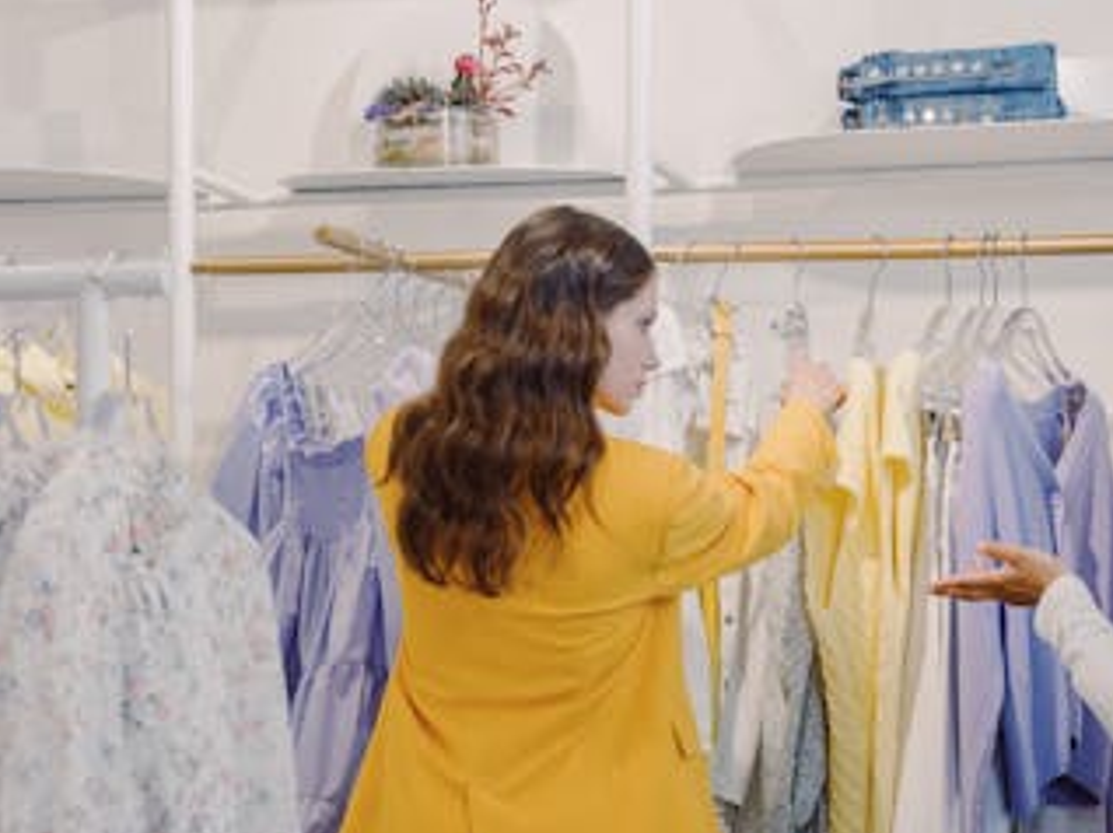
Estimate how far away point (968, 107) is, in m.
2.707
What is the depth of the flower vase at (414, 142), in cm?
301.3
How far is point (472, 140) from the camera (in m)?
3.016
